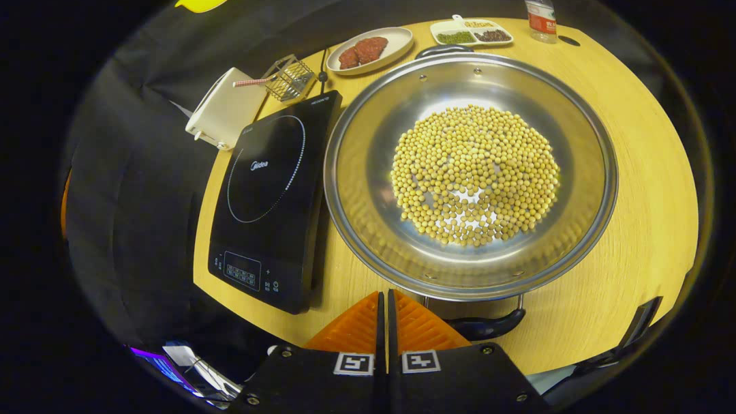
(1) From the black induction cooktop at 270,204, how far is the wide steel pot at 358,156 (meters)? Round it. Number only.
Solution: 0.13
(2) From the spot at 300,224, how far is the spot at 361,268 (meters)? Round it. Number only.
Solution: 0.08
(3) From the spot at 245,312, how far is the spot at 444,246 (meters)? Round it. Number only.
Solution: 0.34
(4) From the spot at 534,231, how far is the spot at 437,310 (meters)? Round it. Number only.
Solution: 0.12
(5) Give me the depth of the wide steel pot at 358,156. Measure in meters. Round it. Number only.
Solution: 0.23
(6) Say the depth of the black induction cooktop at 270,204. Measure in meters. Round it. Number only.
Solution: 0.26
